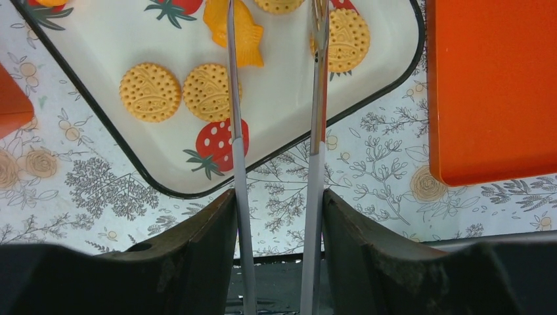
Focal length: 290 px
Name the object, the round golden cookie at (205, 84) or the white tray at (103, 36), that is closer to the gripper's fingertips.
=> The round golden cookie.
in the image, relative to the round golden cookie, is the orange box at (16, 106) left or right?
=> Left.
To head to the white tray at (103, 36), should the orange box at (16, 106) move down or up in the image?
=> Up.
